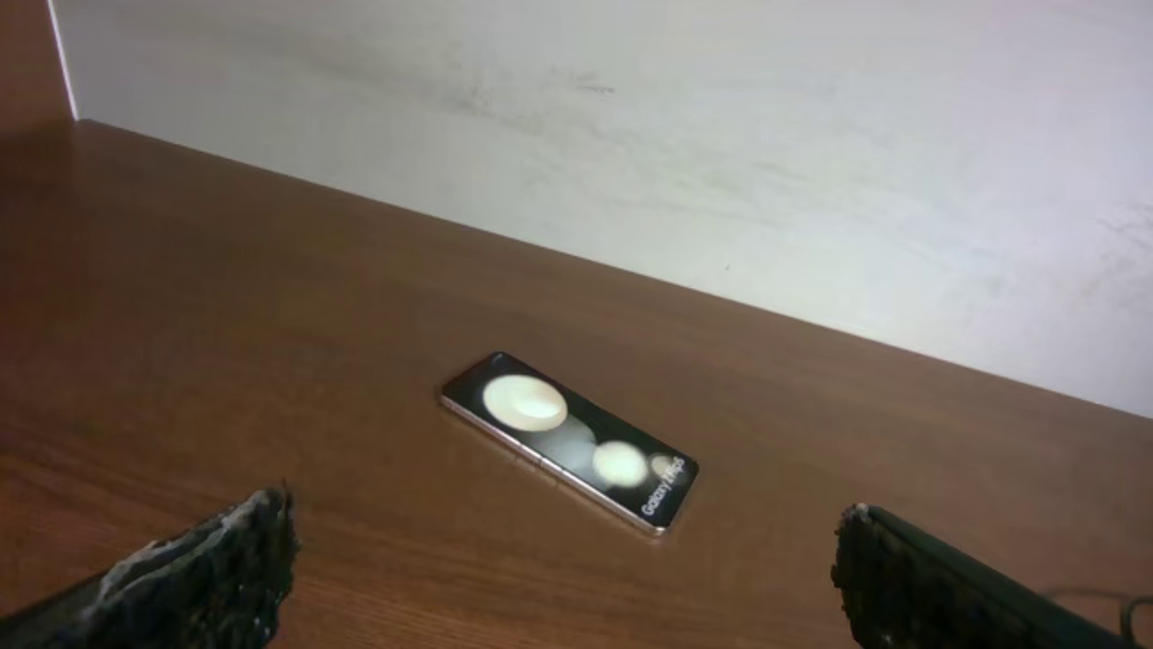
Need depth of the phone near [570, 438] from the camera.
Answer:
37 cm
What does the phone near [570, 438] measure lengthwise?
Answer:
17 cm
